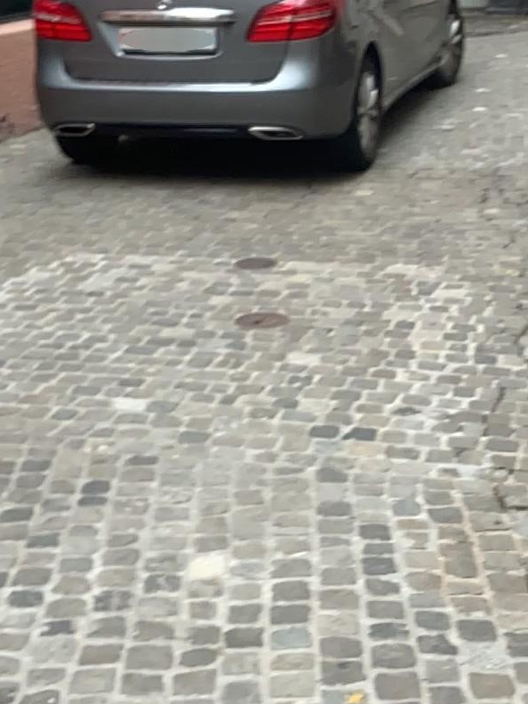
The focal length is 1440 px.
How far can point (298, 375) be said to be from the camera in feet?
15.4

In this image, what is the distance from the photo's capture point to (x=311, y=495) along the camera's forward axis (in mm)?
3840

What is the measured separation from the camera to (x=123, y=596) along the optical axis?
3.33 meters

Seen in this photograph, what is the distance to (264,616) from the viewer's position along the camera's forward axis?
3227 mm

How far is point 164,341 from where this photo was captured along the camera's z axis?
5035mm

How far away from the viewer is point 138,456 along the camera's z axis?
412cm

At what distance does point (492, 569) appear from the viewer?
3.42 m
